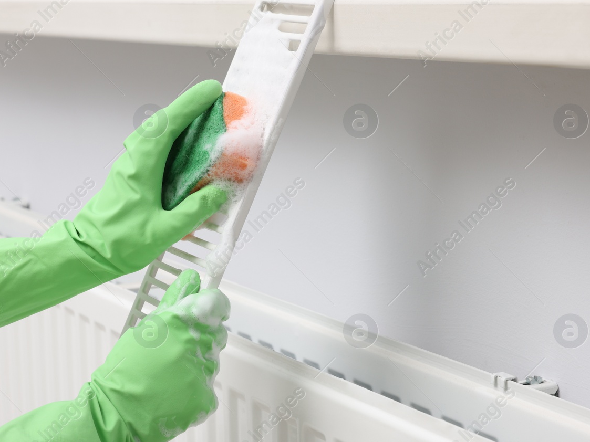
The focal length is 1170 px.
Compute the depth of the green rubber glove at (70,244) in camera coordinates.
828mm

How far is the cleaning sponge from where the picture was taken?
784mm

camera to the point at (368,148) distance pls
903mm

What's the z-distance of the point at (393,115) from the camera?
881mm

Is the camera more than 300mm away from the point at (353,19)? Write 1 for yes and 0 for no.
1

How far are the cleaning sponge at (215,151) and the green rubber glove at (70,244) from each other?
130mm

